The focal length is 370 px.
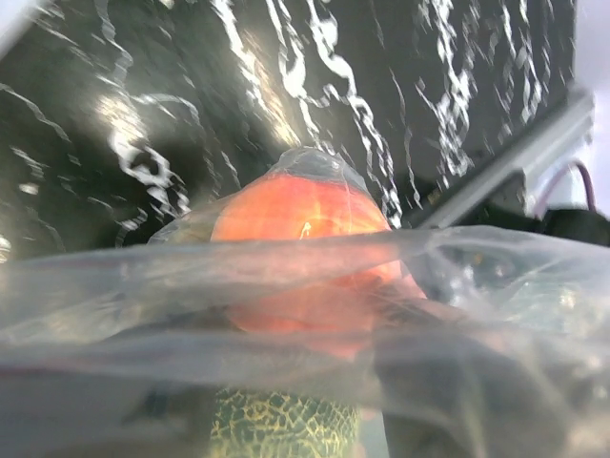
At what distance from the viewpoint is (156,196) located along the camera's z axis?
251 millimetres

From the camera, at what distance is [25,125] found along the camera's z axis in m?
0.201

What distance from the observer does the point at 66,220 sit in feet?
0.737

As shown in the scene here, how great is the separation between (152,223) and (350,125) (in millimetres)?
184

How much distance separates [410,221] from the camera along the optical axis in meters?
0.412

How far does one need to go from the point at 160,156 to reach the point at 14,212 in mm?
87

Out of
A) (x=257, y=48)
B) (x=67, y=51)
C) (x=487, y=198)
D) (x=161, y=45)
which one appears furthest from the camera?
(x=487, y=198)

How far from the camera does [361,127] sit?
1.099 ft

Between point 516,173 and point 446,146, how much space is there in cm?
15.2

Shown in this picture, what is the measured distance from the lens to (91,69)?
0.692 feet

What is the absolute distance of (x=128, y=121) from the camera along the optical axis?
229 millimetres

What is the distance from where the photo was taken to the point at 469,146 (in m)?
0.434

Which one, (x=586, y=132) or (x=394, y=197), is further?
(x=586, y=132)

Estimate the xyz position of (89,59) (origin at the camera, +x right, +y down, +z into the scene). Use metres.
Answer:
(-0.124, -0.098, 0.209)

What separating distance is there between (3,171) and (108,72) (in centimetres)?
7.9

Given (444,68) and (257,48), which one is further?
(444,68)

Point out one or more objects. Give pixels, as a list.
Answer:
- orange fruit (305, 224)

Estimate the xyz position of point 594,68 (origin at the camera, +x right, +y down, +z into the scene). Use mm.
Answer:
(431, -246, 551)
